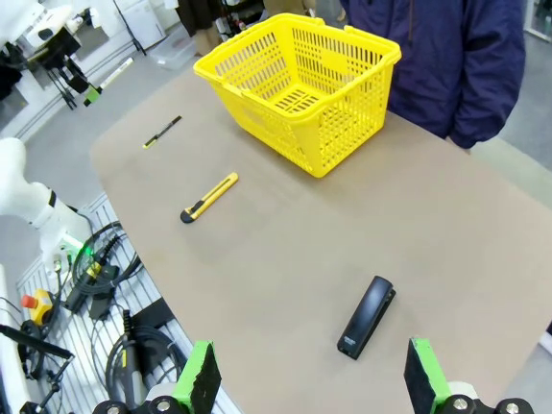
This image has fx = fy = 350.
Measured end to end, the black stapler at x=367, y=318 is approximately 115 millimetres.
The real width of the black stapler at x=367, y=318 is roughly 36 millimetres.
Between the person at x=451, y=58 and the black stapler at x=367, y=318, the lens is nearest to the black stapler.
